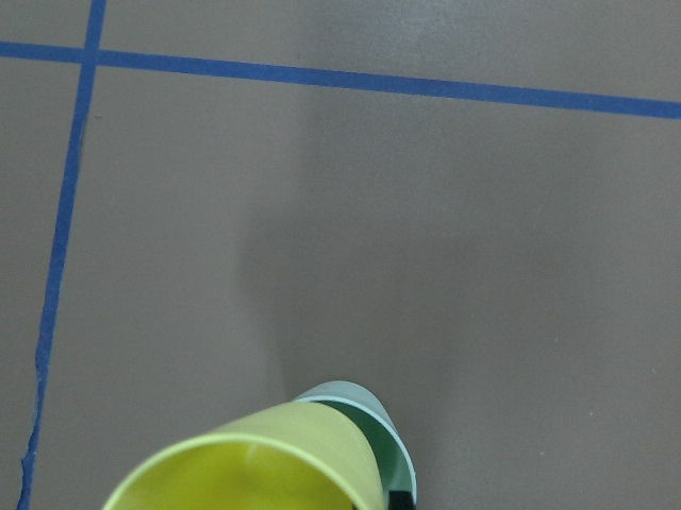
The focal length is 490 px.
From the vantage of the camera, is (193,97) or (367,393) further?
(193,97)

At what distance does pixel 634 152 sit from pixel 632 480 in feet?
0.628

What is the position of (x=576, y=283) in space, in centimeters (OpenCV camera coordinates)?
(13.8, 1.8, 28.8)

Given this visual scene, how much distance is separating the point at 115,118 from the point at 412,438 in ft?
0.887

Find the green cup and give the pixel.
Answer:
[378,426]

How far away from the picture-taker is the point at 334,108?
11.89 inches

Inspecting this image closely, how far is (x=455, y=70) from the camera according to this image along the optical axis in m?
0.298

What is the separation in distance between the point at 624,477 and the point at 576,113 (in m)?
0.215

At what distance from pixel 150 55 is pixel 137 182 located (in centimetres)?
8.1

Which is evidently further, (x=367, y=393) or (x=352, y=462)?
(x=367, y=393)

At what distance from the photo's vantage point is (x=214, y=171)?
30.6cm

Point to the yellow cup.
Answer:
(250, 468)

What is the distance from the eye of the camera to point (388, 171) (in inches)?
11.74

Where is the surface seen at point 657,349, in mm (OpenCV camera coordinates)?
(183, 56, 284)

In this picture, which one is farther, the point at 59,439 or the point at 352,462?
the point at 59,439

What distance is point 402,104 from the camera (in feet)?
0.982

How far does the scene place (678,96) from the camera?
0.946ft

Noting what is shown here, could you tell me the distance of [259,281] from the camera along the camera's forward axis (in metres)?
0.301

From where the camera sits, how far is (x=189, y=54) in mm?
310
